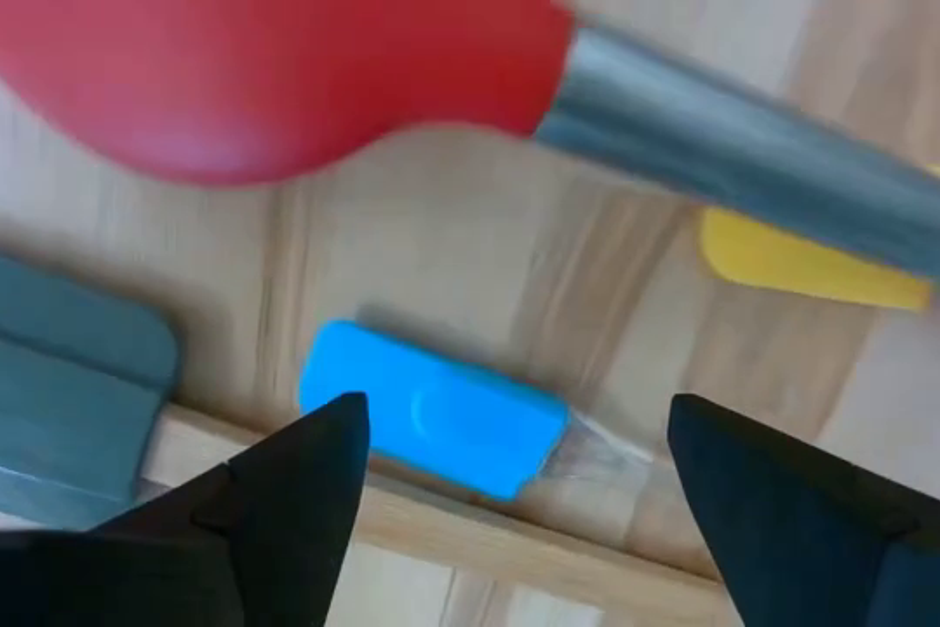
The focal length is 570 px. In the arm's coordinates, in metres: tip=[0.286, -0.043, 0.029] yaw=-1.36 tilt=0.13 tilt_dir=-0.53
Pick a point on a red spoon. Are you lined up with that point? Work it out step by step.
Red spoon: at (216, 89)
Spot straight below the gripper: (507, 377)
Offset right in the image ≈ -0.047 m
Offset up in the image ≈ 0.058 m
Image right, in the arm's axes = (cos(yaw), sin(yaw)) = (cos(-1.36), sin(-1.36)) = (0.209, -0.978)
Image up, in the arm's axes = (-sin(yaw), cos(yaw)) = (0.978, 0.209)
Move = offset right * image right + offset up * image up = -0.047 * (0.209, -0.978) + 0.058 * (0.978, 0.209) = (0.047, 0.058) m
Goal = tip + move = (0.286, -0.043) + (0.047, 0.058) = (0.333, 0.015) m
Length of the move = sqrt(0.047^2 + 0.058^2) = 0.075 m
Lined up (within 0.02 m)? 0.075 >= 0.02, so no
